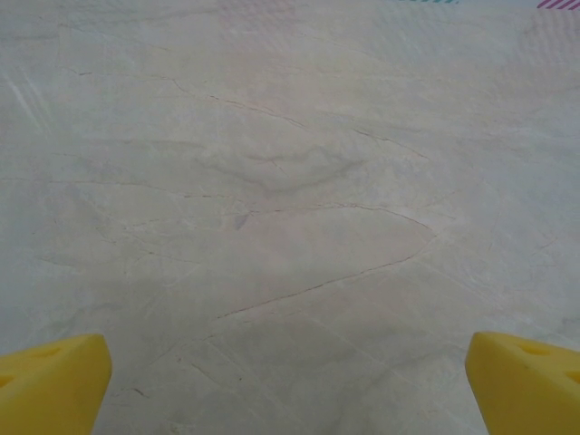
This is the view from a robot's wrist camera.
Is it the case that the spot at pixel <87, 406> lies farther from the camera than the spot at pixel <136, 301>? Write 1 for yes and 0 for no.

0

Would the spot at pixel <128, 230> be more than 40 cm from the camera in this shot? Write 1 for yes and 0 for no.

0

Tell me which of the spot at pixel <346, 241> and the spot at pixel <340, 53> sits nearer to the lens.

the spot at pixel <346, 241>

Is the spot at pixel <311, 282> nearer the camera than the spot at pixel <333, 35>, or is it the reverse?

the spot at pixel <311, 282>

